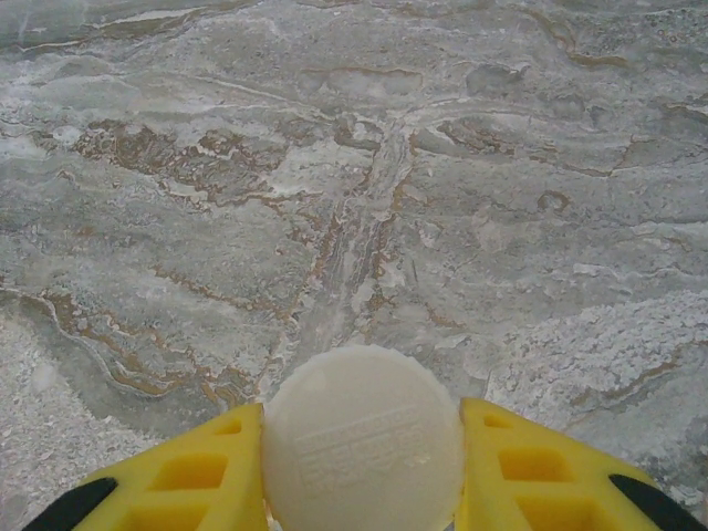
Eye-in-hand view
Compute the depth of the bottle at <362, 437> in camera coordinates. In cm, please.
Its depth is about 8.1 cm.
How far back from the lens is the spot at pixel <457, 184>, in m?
The spot at pixel <457, 184> sits about 0.217 m away.
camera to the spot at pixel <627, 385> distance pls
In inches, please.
Maybe 7.1 in.
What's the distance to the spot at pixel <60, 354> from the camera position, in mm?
Around 204 mm.
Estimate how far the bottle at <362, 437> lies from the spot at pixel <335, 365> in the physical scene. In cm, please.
Straight line: 1.5 cm.
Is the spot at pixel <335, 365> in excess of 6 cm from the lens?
Yes
